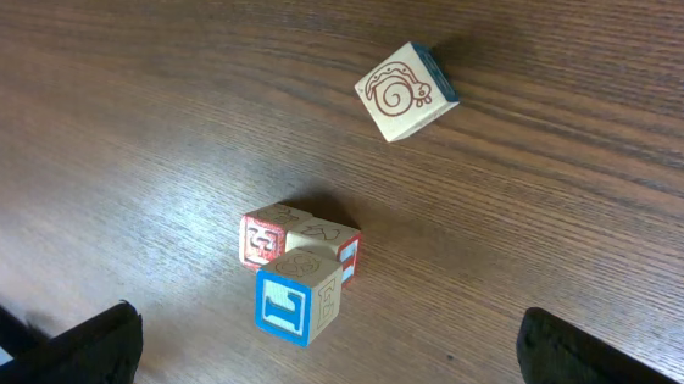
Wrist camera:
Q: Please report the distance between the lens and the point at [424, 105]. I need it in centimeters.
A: 16.2 centimeters.
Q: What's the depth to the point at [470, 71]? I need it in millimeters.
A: 181 millimeters.
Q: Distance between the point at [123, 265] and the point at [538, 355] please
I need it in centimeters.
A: 33.0 centimeters.
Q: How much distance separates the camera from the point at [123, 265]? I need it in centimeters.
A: 32.7 centimeters.
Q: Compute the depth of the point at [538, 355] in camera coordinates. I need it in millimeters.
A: 89 millimeters.
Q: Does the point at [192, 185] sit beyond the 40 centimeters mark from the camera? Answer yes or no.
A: No.
